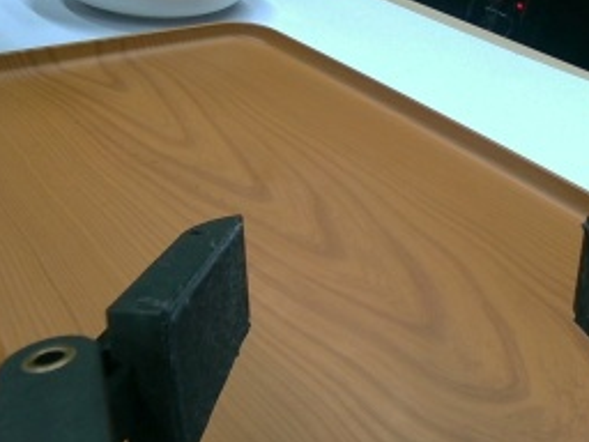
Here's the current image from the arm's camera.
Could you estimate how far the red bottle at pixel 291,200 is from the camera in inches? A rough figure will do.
not in the image
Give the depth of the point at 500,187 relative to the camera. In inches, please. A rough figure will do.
11
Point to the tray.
228,171
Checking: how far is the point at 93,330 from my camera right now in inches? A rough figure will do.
7
